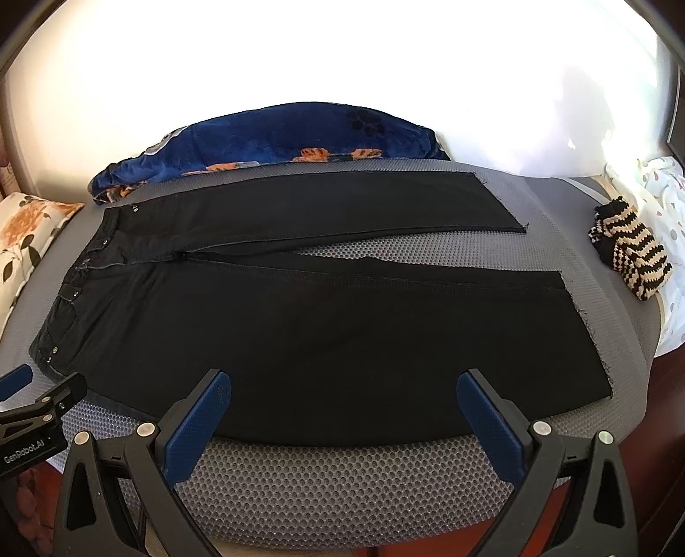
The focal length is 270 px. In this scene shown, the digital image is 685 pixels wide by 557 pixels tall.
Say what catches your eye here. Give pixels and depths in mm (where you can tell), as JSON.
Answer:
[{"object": "white printed cloth", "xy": [674, 241]}, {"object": "rose-print pillow", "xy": [26, 232]}, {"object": "dark blue floral blanket", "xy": [267, 136], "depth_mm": 443}, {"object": "grey mesh mattress", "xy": [346, 486]}]

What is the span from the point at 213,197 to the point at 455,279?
392mm

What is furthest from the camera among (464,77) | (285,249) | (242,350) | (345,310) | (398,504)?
(464,77)

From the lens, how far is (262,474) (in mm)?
156

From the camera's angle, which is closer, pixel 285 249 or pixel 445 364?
pixel 445 364

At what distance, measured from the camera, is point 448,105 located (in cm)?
48.2

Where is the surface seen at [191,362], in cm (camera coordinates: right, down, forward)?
(-14.1, 7.6, 21.6)

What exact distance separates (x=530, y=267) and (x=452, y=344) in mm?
189

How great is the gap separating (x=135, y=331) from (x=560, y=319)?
0.49 metres

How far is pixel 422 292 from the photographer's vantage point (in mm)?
276

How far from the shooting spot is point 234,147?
445 mm

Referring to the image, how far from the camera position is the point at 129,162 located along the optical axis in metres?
0.44

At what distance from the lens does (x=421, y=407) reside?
19.4 centimetres

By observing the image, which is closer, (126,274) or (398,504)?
(398,504)

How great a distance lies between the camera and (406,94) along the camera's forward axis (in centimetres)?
47.1

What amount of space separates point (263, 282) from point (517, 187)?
1.774ft

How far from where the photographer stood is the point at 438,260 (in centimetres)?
31.4

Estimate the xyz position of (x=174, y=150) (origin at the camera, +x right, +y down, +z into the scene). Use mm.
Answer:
(-337, -265, 429)
